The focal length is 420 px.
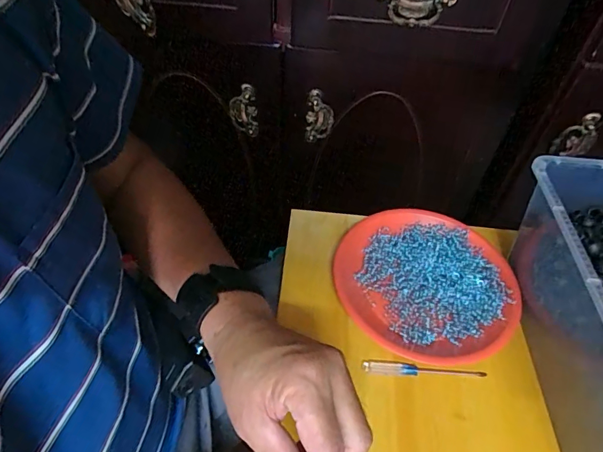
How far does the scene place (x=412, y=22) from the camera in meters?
0.51

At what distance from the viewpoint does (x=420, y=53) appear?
541 millimetres

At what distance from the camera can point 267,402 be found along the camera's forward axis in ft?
0.87

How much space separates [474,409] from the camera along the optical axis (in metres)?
0.39

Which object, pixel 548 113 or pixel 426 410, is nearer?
pixel 426 410

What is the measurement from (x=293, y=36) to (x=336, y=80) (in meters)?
0.08

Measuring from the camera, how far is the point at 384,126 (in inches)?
25.77

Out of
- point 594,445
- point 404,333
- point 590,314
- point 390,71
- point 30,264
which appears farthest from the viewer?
point 390,71

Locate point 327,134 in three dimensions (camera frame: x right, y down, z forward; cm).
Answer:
(4.1, -14.4, 65.9)

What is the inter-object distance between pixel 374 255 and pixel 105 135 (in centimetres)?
30.9

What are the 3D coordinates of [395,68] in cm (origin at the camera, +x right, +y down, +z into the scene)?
(12.7, -21.5, 57.3)

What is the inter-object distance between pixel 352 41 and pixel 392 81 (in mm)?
83

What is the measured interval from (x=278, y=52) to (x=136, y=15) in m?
0.18

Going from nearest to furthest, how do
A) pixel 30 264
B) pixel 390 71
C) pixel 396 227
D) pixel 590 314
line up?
1. pixel 30 264
2. pixel 590 314
3. pixel 396 227
4. pixel 390 71

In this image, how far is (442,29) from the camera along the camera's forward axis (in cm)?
51.5

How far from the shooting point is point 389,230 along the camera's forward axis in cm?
51.8

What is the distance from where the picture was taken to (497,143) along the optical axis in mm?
630

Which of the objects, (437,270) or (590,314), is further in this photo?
(437,270)

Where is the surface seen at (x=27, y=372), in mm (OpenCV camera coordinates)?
(-161, 86, 247)

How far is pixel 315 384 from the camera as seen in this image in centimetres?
25.5

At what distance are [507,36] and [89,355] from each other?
552 mm

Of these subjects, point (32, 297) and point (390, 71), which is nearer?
point (32, 297)

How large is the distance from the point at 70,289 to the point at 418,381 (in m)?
0.32
